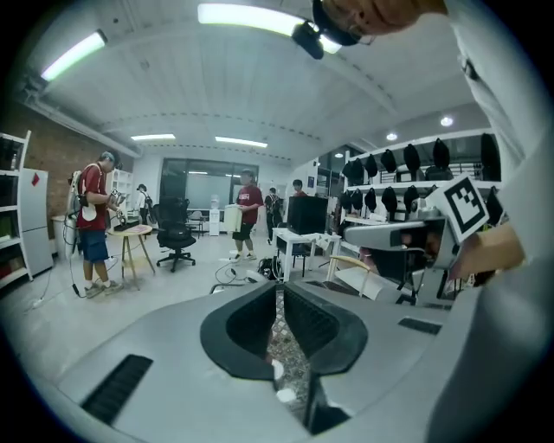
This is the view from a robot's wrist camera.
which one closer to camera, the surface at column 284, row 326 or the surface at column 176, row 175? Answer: the surface at column 284, row 326
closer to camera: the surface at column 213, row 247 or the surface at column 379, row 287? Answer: the surface at column 379, row 287
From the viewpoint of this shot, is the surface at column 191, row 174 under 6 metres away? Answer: yes
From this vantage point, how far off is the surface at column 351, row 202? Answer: around 1.61 metres
